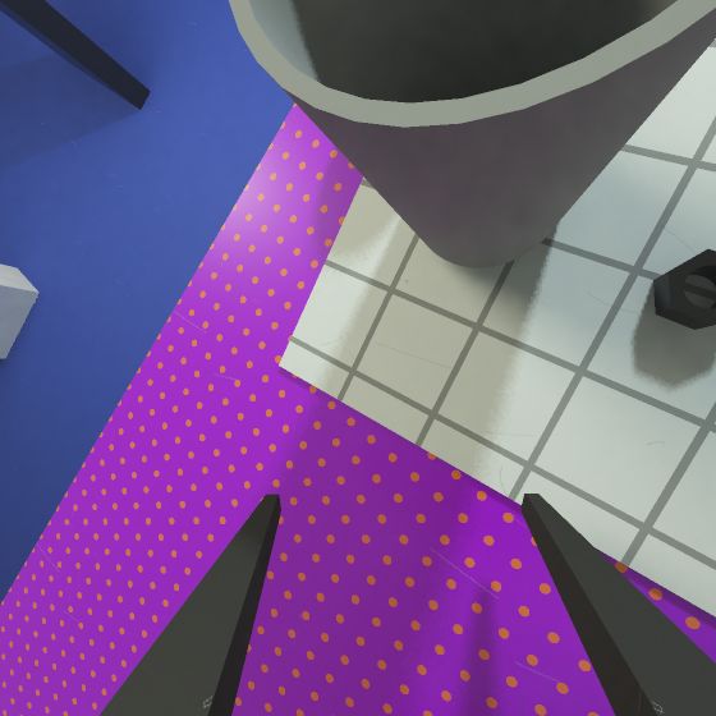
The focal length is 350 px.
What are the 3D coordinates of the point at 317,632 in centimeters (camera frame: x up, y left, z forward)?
(-11.5, 1.7, 14.8)

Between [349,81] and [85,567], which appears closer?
[349,81]

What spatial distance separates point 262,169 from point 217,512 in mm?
165

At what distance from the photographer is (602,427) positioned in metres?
0.117

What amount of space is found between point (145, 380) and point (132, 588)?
108 mm

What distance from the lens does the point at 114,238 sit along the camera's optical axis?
1.087m

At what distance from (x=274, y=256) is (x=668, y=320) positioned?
0.152 meters

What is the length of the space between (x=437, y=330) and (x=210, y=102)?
118.5 cm

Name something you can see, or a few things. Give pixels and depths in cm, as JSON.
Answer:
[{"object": "nut", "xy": [674, 295], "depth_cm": 10.4}, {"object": "cup", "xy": [486, 141], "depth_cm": 4.5}]

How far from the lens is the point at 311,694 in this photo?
148 mm

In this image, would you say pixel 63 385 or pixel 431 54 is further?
pixel 63 385

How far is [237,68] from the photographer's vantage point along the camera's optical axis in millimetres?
961

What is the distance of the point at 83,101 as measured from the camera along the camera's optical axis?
1.172m

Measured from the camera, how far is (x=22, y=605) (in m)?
0.212

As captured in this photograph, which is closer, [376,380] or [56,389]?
[376,380]

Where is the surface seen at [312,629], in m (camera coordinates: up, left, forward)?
(-0.114, 0.019, 0.149)

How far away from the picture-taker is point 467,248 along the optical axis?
10.4 cm

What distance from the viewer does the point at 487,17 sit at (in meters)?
0.095
